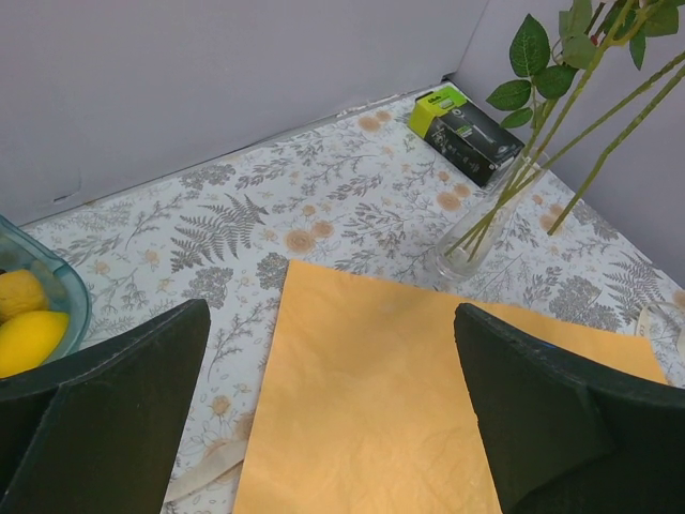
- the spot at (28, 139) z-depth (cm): 46
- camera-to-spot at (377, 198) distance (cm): 65
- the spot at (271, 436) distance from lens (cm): 44
